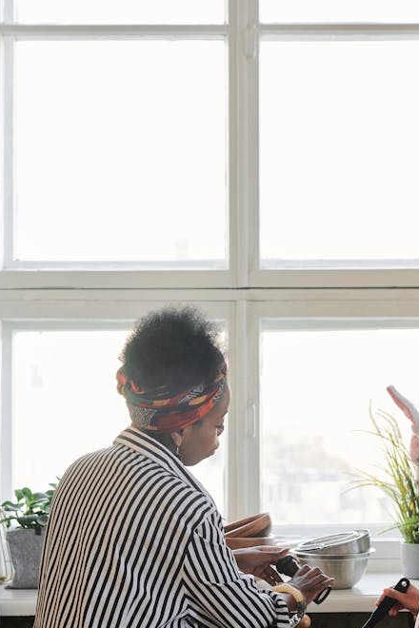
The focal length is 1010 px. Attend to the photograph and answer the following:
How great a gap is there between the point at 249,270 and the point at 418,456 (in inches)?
33.7

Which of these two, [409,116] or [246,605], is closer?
[246,605]

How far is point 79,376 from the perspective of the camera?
2687mm

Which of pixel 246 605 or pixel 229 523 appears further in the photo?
pixel 229 523

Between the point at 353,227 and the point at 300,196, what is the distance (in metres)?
0.17

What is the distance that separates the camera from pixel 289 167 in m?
2.70

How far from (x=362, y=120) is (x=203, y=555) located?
1458 mm

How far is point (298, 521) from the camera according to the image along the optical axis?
8.70ft

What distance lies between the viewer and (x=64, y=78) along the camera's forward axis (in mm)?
2722

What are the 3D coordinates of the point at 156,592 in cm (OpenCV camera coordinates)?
(-9, 46, 165)

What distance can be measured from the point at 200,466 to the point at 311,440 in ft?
0.99

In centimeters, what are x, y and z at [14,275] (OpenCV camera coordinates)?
(-51, -10, 265)

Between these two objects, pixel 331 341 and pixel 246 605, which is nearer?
pixel 246 605

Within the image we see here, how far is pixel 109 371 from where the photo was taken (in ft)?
8.82

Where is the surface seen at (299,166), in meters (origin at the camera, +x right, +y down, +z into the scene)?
(0.24, -0.40, 2.70)

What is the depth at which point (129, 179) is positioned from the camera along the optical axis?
2.71m

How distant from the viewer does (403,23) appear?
2696 millimetres

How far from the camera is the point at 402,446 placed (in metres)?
2.59

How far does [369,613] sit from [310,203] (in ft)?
3.48

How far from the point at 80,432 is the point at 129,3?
1154 millimetres

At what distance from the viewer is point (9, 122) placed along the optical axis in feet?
8.91
